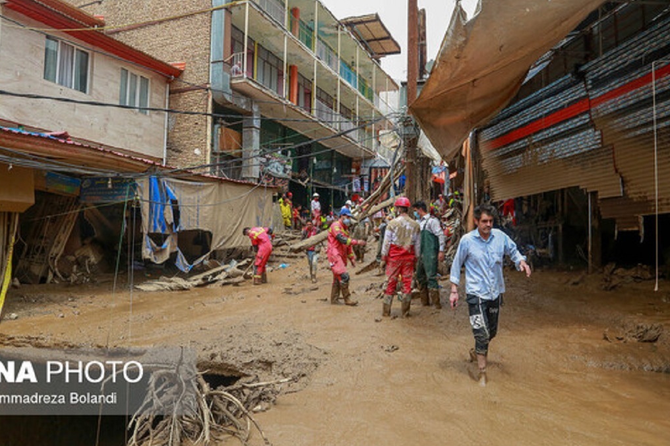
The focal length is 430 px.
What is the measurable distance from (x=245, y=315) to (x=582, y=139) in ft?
19.8

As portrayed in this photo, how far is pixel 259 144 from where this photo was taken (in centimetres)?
1893

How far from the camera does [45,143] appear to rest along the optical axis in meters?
7.92

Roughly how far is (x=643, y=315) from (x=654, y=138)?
7.52ft

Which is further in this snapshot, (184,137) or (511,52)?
(184,137)

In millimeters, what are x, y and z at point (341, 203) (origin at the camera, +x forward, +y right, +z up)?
(28861, 431, 1325)

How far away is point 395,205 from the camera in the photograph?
266 inches

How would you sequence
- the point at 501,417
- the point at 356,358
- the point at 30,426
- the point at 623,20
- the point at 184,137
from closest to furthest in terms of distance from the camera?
the point at 501,417, the point at 356,358, the point at 623,20, the point at 30,426, the point at 184,137

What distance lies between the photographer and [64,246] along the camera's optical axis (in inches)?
413

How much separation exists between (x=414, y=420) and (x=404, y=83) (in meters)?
8.58

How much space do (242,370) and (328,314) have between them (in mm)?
2188

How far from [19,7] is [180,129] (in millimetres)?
6393

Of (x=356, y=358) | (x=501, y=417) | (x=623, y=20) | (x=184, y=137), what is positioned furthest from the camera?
(x=184, y=137)

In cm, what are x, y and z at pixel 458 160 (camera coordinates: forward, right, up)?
(987, 280, 142)

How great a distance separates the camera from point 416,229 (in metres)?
6.48

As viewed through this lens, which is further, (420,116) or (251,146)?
(251,146)

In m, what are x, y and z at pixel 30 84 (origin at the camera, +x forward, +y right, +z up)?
(11.21, -8.23, 3.74)

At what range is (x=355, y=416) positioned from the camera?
3646 mm

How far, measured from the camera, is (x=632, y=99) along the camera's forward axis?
551 cm

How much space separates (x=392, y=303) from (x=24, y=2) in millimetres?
11866

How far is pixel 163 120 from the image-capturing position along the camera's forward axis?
51.7 feet

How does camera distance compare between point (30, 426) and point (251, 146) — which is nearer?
point (30, 426)

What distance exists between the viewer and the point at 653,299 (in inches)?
246
